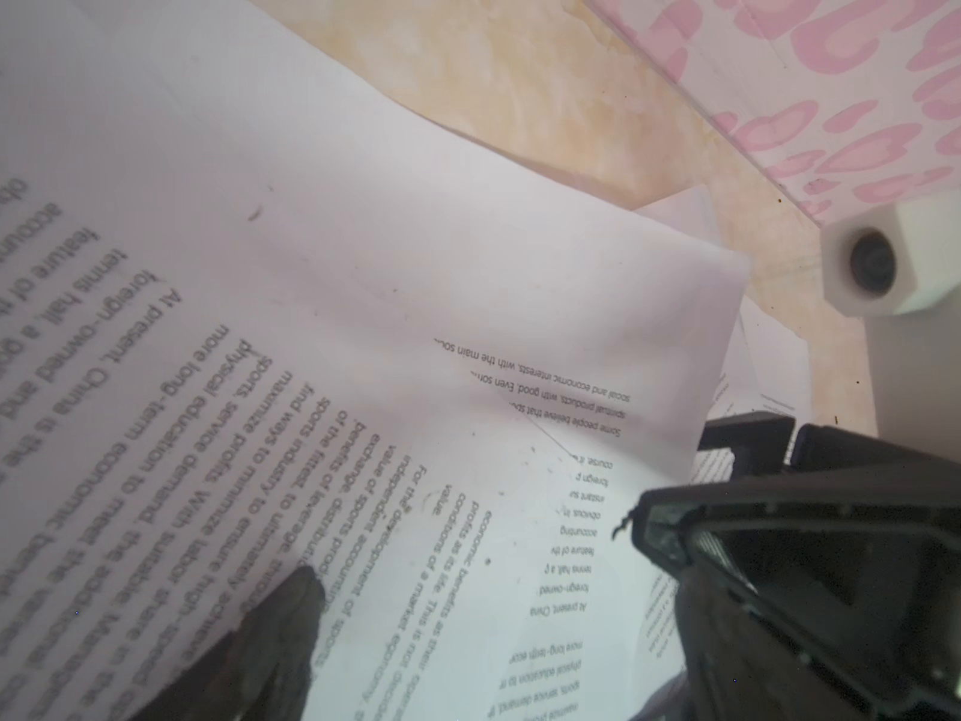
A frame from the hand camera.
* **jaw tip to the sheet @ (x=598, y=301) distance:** 0.12m.
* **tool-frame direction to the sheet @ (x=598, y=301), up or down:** Up.
